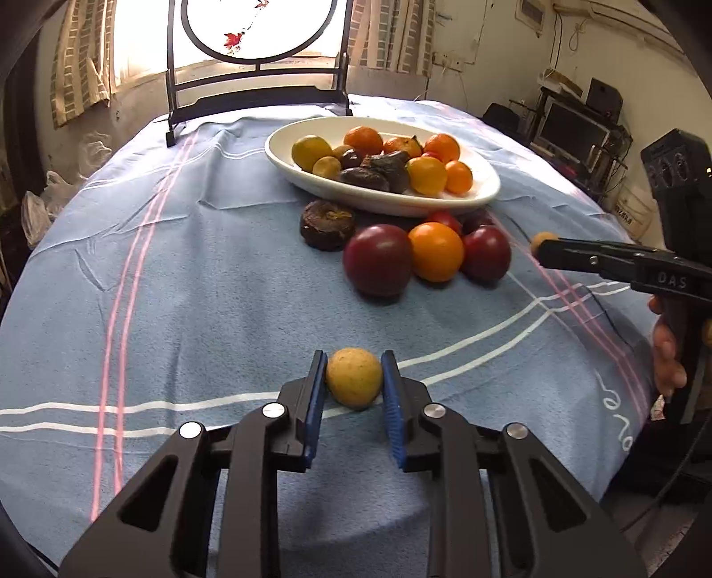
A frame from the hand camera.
Of the pair the small yellow fruit seen at <354, 377> and the bench seen at <201, 276>, the one farther out is the bench.
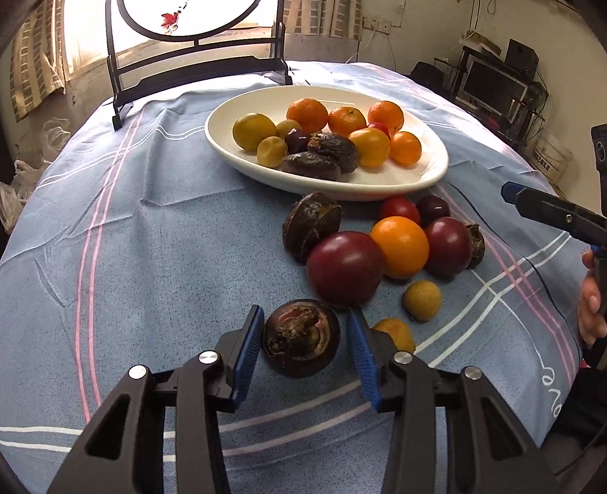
Of the pair the desk seen at <150, 249> and the dark fruit seen at <302, 337>, the one farther out is the desk.
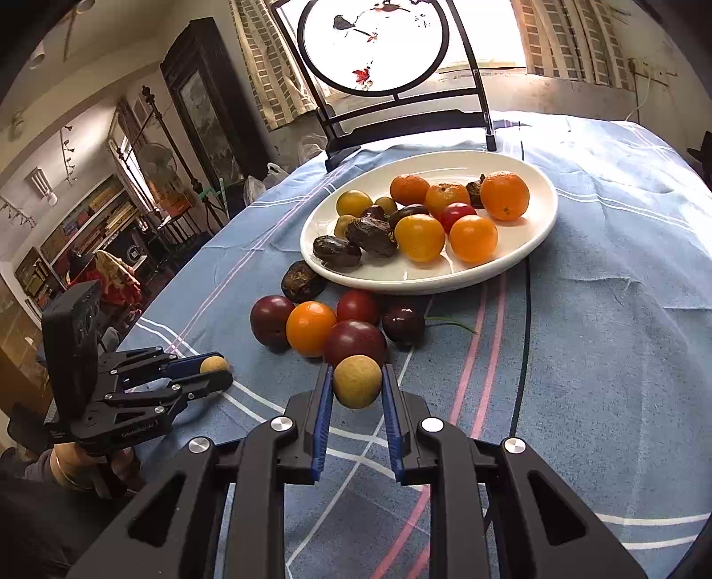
Of the pair the cherry seen at <402, 324> and point <254, 377>, the one farther out is point <254, 377>.
